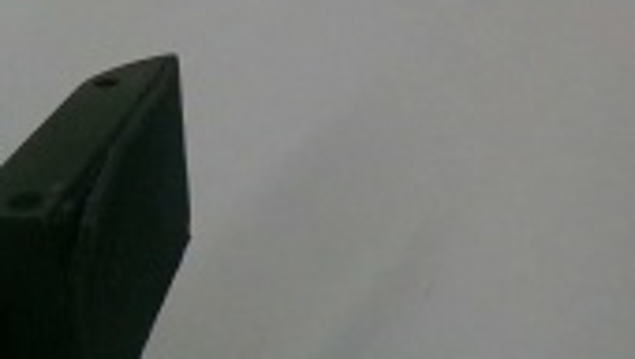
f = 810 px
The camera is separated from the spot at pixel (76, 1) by 21.7 cm.
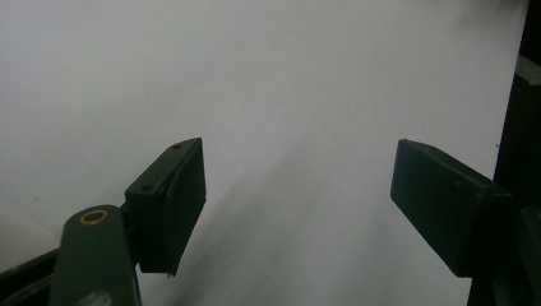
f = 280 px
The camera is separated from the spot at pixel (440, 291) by 13.3 cm.
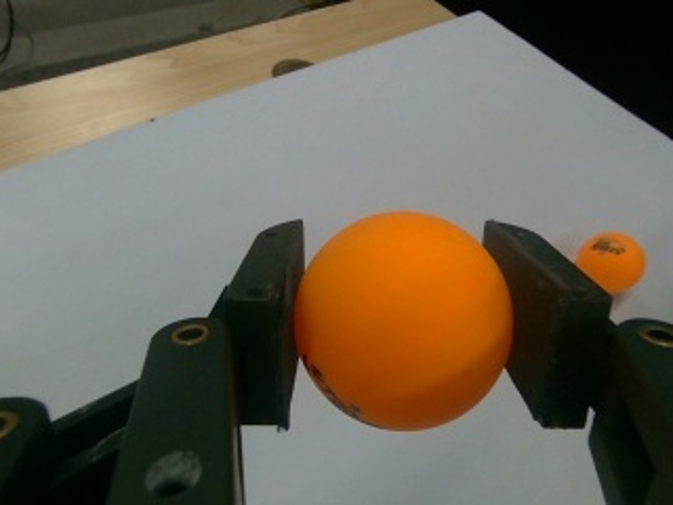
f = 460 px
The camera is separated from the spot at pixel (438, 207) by 32.9 cm.
